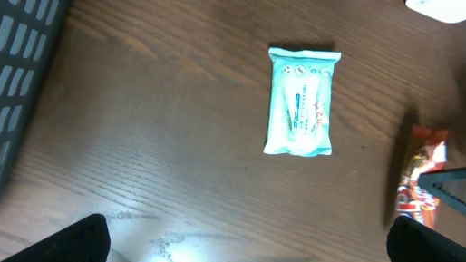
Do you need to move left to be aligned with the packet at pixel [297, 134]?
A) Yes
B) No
B) No
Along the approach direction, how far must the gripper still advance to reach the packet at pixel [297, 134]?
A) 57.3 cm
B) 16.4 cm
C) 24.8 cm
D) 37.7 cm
C) 24.8 cm
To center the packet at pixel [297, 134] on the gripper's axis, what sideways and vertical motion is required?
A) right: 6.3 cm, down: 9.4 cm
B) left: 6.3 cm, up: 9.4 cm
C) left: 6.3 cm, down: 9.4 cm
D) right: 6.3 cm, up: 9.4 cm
A) right: 6.3 cm, down: 9.4 cm
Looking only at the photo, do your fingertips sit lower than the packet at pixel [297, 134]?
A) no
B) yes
B) yes
